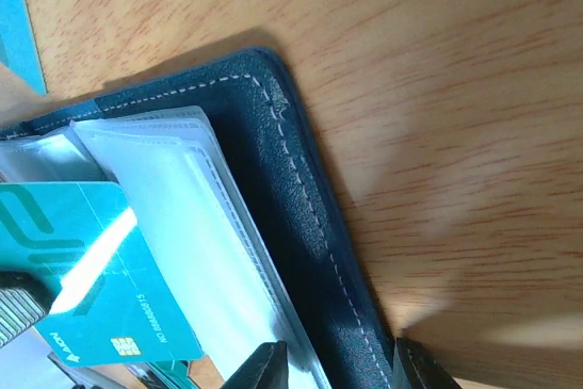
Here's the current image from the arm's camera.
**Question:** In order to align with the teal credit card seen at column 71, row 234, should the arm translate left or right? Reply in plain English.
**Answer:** Going by the photo, left.

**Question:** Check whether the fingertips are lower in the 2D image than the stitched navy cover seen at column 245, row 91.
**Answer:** Yes.

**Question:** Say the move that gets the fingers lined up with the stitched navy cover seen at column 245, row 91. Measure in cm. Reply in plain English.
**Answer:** Translate 1.6 cm to the left and 6.1 cm up.

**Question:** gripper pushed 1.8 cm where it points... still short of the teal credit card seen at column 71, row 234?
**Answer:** yes

